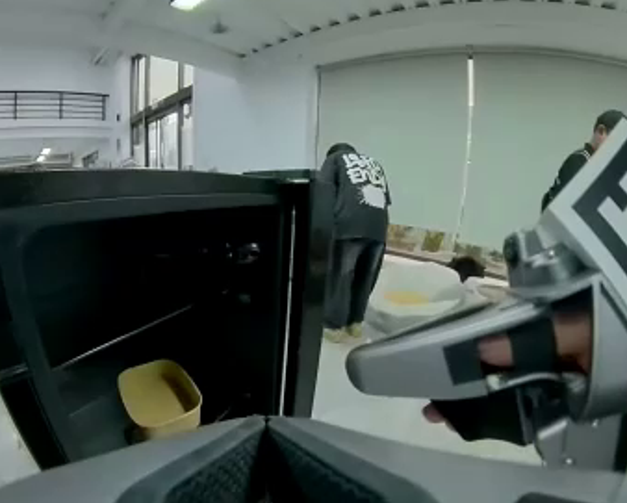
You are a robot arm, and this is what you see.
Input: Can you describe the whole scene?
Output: In a bright room with white walls and pale blinds, a black box-like appliance or cabinet stands open on the left with a yellow container inside it. Parts of a gripper fill the bottom of the view, and a grey device with a hand in it and a black-and-white marker is on the right. Behind them, a person in a dark shirt with white print stands facing away near some pale objects, and another person in dark clothes is partly visible at the right.
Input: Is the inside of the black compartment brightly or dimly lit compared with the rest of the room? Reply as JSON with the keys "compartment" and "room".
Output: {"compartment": "dim", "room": "bright"}
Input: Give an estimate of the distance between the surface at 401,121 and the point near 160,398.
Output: Roughly 10.6 ft in a straight line.
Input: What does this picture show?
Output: A gripper is in front of an open black appliance or cabinet with a yellow container inside, while two people are in the bright room behind it.
